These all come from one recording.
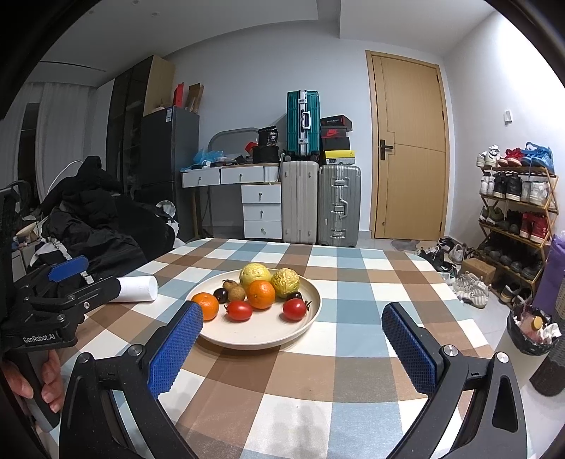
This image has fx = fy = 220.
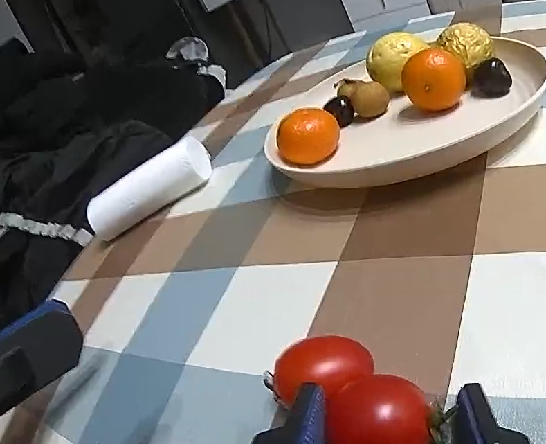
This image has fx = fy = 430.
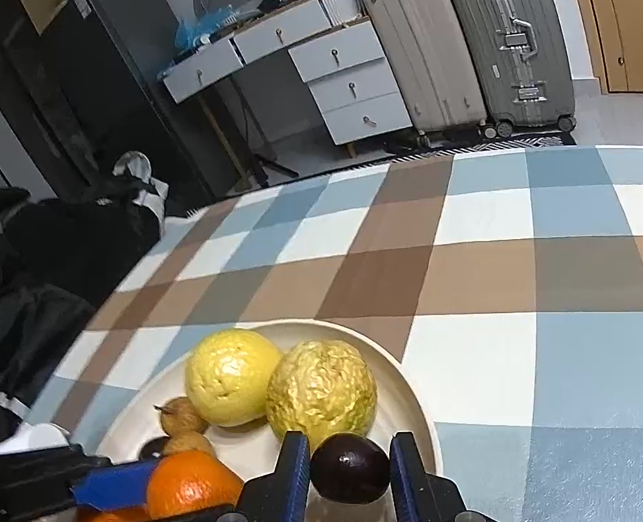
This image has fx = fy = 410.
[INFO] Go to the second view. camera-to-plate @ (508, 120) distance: 0.6 feet
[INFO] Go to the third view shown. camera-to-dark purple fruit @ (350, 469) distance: 0.4 feet
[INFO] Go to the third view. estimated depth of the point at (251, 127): 8.8 feet
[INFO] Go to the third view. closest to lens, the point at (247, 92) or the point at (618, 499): The point at (618, 499)
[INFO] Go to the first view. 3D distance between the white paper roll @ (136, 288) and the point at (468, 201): 10.4 feet
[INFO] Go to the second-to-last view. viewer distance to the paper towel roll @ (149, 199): 1.3 feet
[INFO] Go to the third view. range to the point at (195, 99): 7.6 feet
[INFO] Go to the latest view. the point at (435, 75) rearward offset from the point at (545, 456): 5.3 feet
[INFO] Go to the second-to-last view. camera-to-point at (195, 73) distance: 3.2 feet
